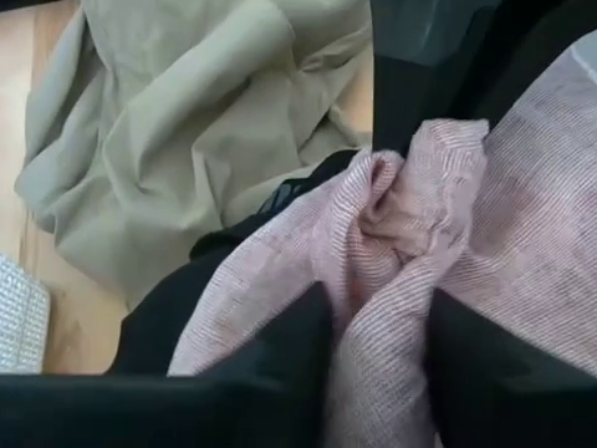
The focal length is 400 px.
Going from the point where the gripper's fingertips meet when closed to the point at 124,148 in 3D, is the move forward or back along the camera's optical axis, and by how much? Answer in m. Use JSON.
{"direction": "forward", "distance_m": 0.137}

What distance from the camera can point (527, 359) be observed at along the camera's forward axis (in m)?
0.058

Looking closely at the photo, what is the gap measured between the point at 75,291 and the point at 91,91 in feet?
0.468

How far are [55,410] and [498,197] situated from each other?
125mm

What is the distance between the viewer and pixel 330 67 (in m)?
0.288

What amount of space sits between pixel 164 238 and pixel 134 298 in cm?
4.9

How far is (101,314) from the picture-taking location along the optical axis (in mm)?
263

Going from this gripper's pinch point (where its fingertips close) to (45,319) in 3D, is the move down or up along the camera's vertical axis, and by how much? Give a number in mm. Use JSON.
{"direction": "down", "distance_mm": 37}

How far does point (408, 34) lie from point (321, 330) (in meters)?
0.078

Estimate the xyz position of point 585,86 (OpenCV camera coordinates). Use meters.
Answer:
(0.097, -0.047, 0.128)

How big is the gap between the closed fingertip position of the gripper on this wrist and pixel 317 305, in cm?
2.8

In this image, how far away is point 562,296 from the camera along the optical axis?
0.384 ft

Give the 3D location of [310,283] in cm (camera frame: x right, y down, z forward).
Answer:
(0.3, 1.6, 10.6)

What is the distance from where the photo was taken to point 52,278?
0.278 m

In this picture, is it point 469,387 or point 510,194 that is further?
point 510,194

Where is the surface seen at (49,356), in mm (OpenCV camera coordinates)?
(-149, 80, 254)

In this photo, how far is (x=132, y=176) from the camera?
0.800 feet

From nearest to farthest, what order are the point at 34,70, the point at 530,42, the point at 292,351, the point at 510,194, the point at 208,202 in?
the point at 292,351 < the point at 530,42 < the point at 510,194 < the point at 208,202 < the point at 34,70

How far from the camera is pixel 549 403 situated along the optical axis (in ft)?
0.146

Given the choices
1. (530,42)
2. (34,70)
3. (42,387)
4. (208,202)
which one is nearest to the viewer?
(42,387)

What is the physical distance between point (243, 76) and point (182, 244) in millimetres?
105

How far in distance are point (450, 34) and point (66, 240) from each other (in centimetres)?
25.0

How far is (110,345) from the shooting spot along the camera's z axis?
25.4 centimetres

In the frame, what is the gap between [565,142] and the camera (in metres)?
0.125

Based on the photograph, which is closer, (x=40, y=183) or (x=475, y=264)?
(x=475, y=264)

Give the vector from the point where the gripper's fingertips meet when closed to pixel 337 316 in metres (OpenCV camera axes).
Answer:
(-0.011, 0.002, -0.014)

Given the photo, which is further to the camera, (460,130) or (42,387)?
(460,130)
